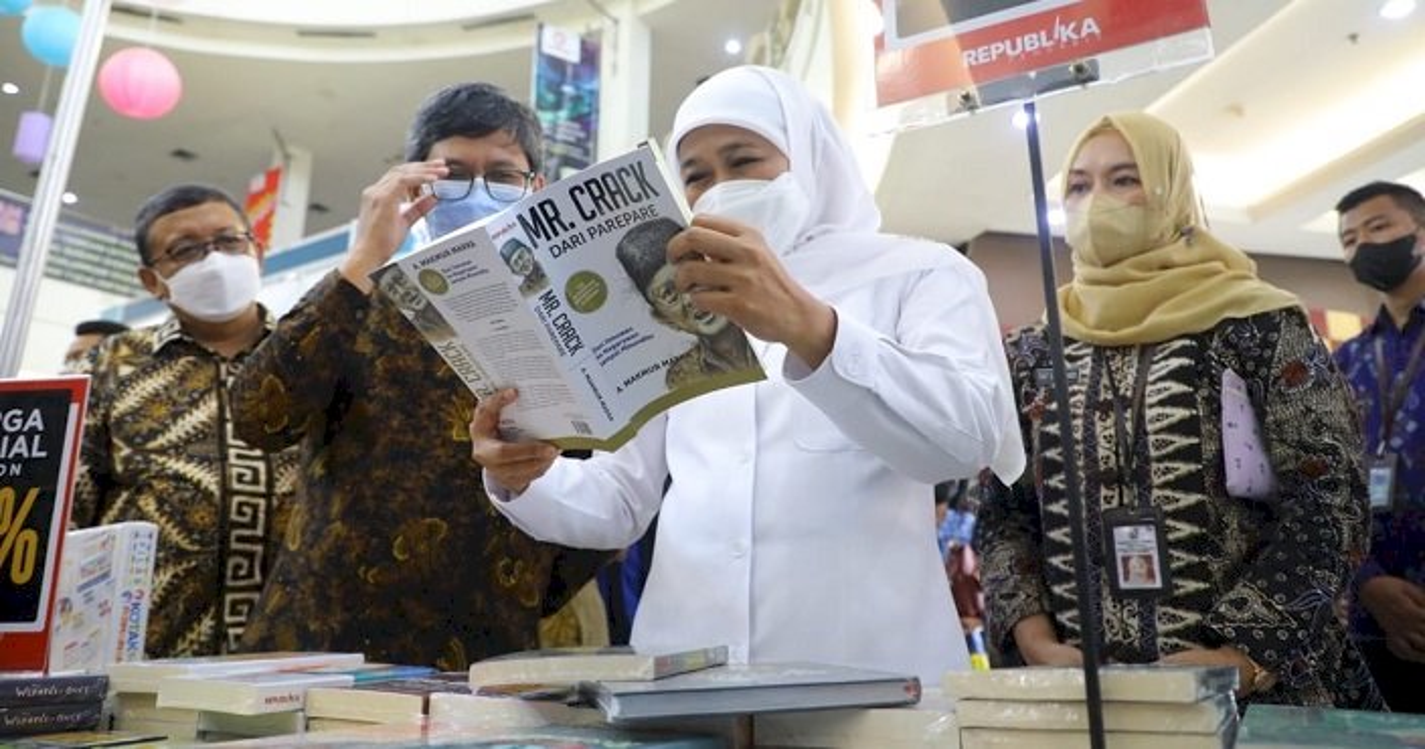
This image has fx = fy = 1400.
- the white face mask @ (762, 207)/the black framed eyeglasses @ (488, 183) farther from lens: the black framed eyeglasses
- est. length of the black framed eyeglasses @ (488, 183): 150 millimetres
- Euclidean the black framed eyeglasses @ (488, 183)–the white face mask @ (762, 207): 513 millimetres
